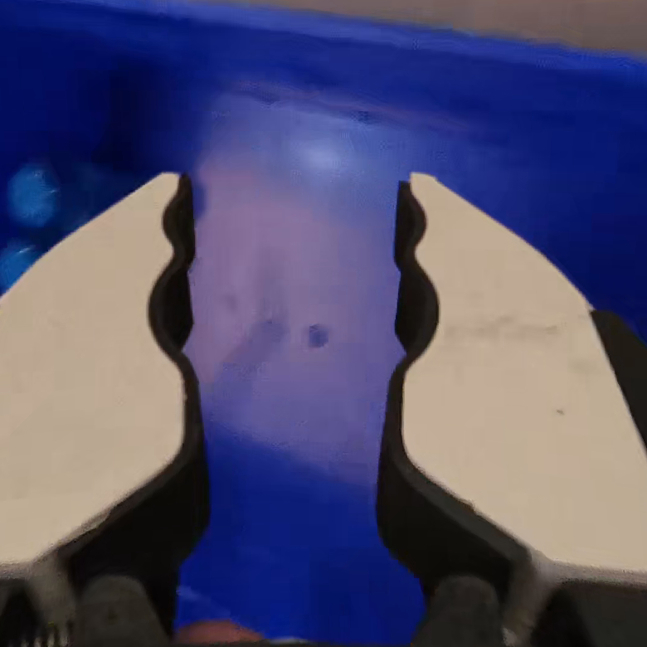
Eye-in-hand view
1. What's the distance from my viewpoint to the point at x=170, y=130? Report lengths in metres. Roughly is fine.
The point at x=170, y=130 is at a depth of 0.29 m.
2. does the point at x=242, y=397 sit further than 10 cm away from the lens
Yep.
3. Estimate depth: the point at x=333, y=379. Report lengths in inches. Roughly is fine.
From the lens, the point at x=333, y=379 is about 11 in away.
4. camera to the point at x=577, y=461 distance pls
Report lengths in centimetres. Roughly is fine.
Looking through the camera, the point at x=577, y=461 is about 7 cm away.
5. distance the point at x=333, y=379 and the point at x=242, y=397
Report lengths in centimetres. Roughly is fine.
The distance from the point at x=333, y=379 to the point at x=242, y=397 is 4 cm.
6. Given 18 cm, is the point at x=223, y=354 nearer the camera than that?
Nope.
